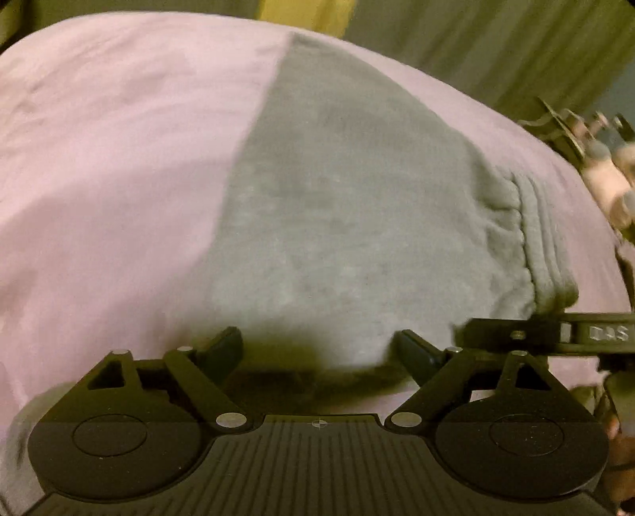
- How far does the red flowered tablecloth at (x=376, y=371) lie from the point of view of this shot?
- not in view
